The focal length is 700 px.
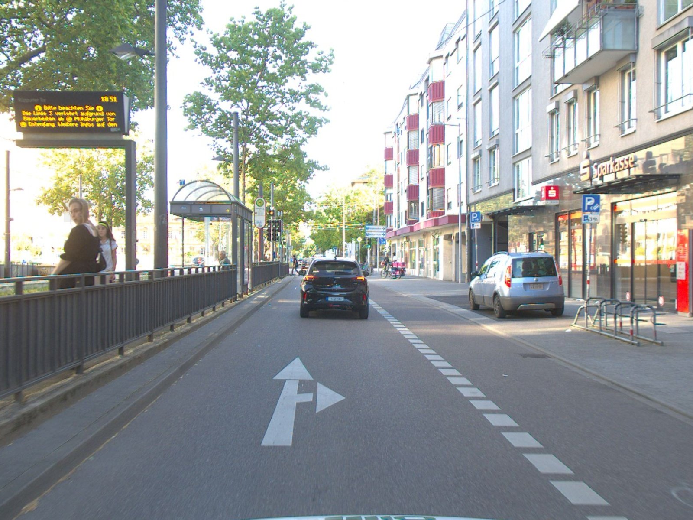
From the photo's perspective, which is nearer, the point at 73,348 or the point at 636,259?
the point at 73,348

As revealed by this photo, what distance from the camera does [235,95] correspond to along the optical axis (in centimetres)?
2479

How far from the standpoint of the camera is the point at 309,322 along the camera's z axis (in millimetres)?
15571

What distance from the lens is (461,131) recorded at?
4181 centimetres

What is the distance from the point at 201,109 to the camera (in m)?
26.6

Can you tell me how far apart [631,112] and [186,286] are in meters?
14.4

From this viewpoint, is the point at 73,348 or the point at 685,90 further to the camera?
the point at 685,90

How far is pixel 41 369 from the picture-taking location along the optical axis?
595 cm

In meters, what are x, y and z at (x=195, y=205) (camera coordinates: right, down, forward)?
(-4.17, -1.43, 19.25)

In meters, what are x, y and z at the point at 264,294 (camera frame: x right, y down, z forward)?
(-2.61, 1.06, 22.36)

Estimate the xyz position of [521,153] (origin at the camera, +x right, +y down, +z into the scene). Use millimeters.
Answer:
(7527, -4360, 30116)

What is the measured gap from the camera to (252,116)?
27518 millimetres

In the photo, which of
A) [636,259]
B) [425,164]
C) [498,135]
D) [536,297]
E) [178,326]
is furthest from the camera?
[425,164]

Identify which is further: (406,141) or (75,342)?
(406,141)

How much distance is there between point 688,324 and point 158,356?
1117 cm

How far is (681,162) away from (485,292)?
5.75 m

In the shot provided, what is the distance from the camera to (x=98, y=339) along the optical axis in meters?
7.46

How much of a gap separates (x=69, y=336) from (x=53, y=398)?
0.88 metres

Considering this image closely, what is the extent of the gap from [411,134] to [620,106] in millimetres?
37876

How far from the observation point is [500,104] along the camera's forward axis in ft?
109

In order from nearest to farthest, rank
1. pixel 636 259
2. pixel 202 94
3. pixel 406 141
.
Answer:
pixel 636 259
pixel 202 94
pixel 406 141

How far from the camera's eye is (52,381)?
6.41 meters

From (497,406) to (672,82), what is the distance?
569 inches
